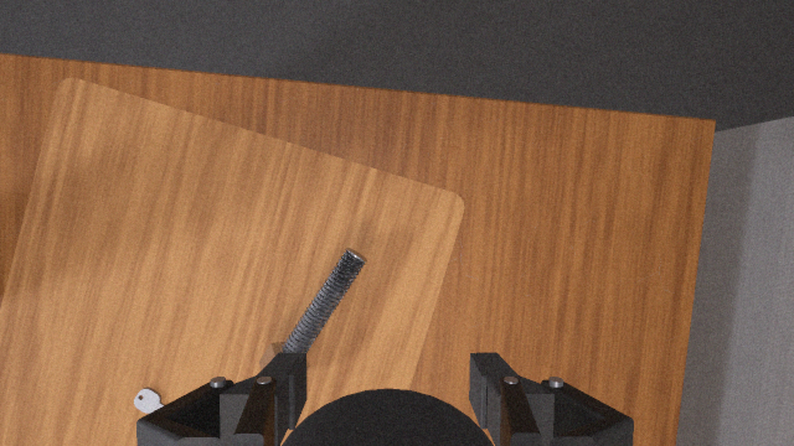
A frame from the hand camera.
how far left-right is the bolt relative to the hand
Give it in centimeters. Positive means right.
-5.2
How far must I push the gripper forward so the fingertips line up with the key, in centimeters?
15.3
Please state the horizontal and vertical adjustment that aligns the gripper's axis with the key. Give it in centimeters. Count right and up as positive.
-19.3, -8.9
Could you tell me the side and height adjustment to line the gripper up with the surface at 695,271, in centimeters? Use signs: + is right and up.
25.9, 1.1
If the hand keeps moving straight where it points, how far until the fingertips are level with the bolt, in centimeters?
13.4
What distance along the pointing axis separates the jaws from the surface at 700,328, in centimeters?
24.2
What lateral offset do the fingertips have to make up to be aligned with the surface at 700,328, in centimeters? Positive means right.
32.6
